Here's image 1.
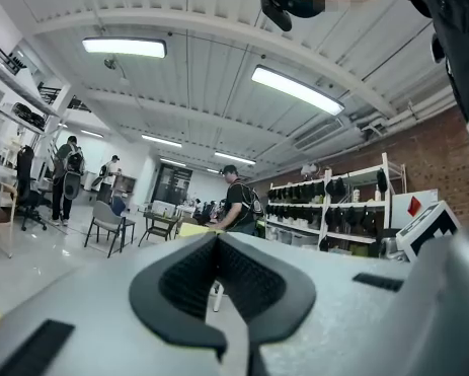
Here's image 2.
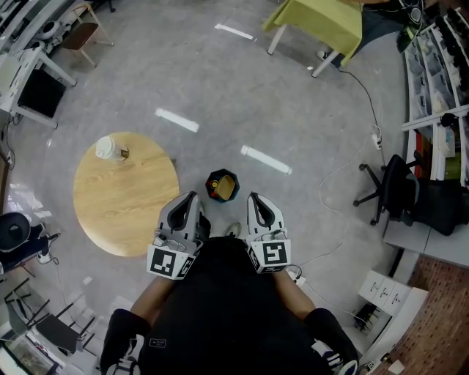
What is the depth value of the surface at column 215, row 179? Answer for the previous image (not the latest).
15.8 feet.
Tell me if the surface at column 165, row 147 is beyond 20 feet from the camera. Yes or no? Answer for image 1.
No.
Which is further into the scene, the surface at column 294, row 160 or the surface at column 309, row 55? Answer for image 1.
The surface at column 294, row 160.
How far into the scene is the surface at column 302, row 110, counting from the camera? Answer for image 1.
7.6 feet.
